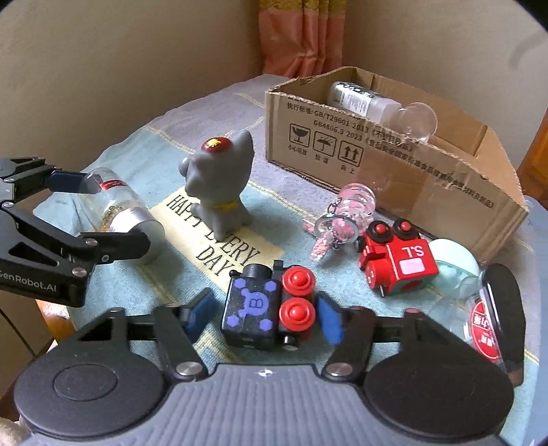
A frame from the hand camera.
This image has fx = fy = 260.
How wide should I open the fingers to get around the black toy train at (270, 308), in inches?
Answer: 1.9 inches
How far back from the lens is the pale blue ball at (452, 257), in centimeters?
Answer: 16.1 centimeters
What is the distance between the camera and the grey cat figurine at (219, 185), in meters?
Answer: 0.162 meters
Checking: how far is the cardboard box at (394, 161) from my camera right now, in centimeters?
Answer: 17.5 centimeters
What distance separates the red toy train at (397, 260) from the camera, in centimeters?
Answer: 15.3 centimeters
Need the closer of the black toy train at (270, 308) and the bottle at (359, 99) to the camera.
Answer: the black toy train
